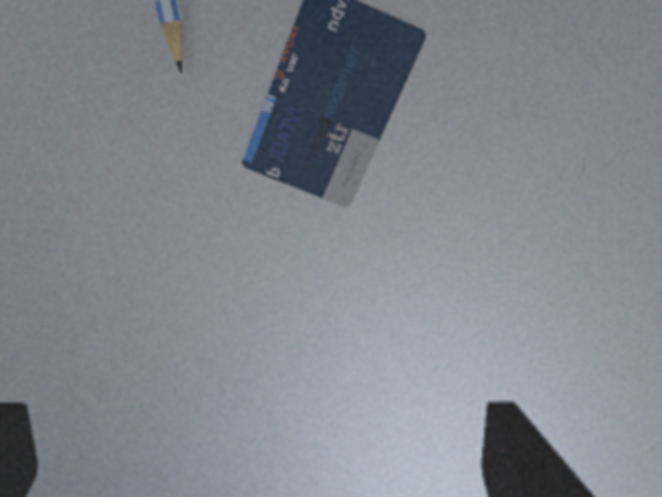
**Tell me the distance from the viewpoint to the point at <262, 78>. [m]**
0.333 m

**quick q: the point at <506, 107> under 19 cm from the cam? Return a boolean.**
false

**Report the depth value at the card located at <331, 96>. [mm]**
335 mm

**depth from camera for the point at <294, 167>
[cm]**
34.7 cm

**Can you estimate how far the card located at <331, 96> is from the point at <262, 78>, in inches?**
1.2 in

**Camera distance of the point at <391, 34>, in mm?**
325 mm

